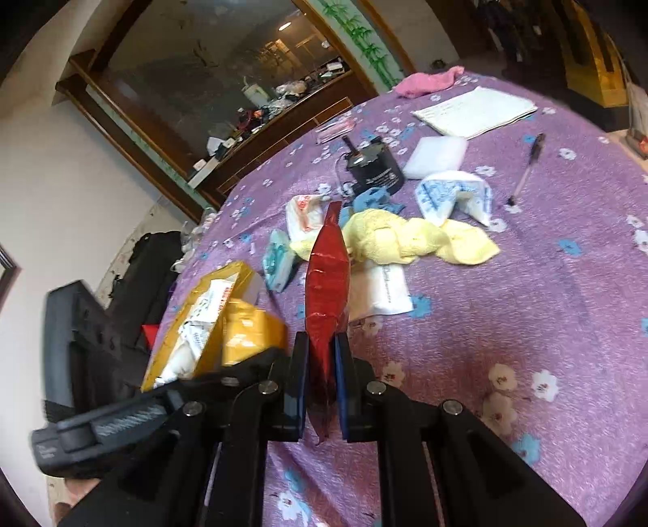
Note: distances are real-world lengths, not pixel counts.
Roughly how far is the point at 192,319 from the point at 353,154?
12.89 inches

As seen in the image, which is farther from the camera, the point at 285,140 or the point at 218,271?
the point at 285,140

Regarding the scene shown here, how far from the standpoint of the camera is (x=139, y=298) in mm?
1140

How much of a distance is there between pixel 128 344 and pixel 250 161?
3.973 feet

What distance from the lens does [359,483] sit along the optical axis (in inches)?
4.60

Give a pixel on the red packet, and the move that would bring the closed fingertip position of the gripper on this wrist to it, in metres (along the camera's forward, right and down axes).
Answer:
[326,280], offset (0.019, 0.002, -0.033)

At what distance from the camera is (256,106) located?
118.9 centimetres

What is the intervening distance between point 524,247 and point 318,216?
26.2cm

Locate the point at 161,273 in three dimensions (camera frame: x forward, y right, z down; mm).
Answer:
(1285, -961, -5)

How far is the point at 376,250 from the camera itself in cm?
21.4

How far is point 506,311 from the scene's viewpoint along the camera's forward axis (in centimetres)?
13.5

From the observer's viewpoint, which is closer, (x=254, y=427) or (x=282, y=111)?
(x=254, y=427)

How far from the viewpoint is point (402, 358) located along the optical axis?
165mm

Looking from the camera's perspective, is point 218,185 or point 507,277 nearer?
point 507,277

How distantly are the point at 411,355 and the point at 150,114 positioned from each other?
6.362 ft

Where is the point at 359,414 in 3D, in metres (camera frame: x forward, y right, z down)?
(0.067, 0.012, 0.043)

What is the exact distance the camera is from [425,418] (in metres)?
0.07

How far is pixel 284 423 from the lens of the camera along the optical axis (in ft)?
0.22
